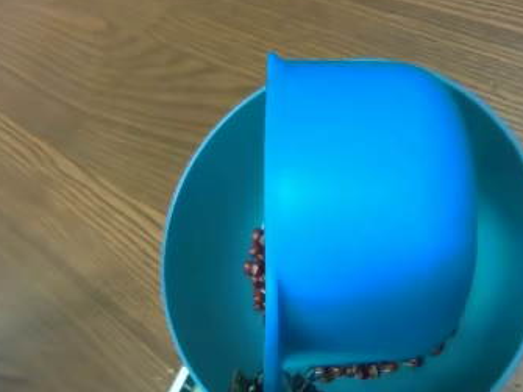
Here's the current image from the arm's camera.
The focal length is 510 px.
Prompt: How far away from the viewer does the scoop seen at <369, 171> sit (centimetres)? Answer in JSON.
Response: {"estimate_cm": 10.5}

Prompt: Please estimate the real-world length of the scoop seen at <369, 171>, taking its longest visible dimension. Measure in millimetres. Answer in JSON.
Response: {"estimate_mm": 72}

